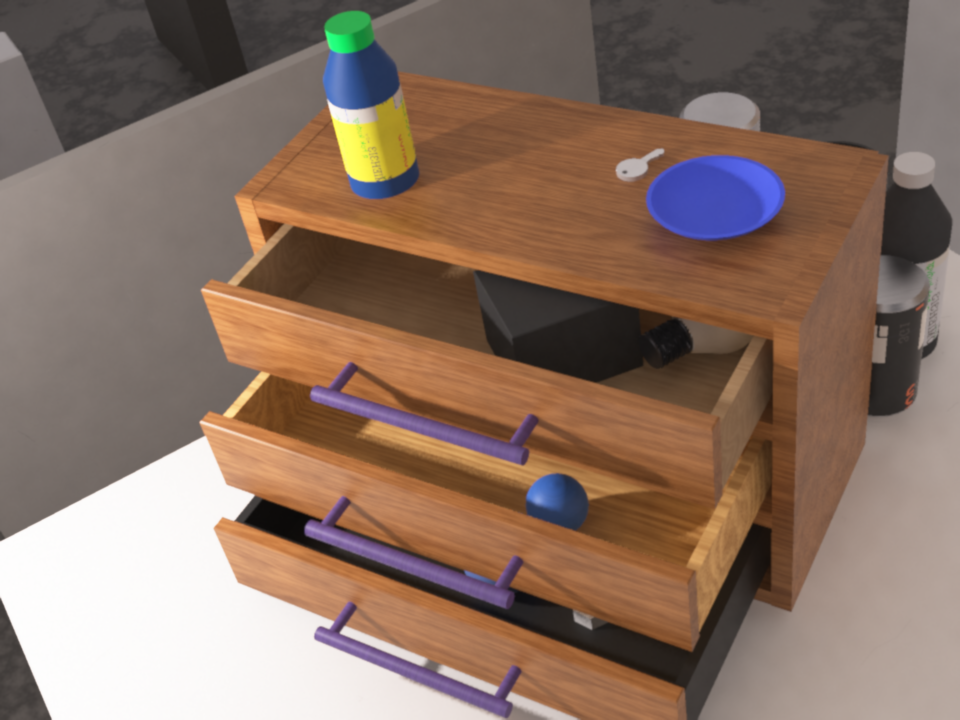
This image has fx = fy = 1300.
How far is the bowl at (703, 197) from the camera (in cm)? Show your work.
Actual span ≈ 8.6 cm
Opposite edges: (646, 197), (784, 197)
Span in pixels = 784 − 646 = 138 px
Distance = focal length × actual span ÷ span in pixels = 1300 × 8.6 ÷ 138 = 81.0 cm
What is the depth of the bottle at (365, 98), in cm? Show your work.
Actual span ≈ 12.8 cm
Opposite edges: (346, 12), (387, 197)
Span in pixels = √((387 − 346)² + (197 − 12)²) = 189 px
Distance = focal length × actual span ÷ span in pixels = 1300 × 12.8 ÷ 189 = 88.0 cm
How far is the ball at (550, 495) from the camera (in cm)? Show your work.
Actual span ≈ 4.0 cm
Opposite edges: (530, 489), (588, 508)
Span in pixels = √((588 − 530)² + (508 − 489)²) = 61 px
Distance = focal length × actual span ÷ span in pixels = 1300 × 4.0 ÷ 61 = 85.2 cm
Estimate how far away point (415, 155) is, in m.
0.904
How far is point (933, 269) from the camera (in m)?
1.029
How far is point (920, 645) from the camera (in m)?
0.900
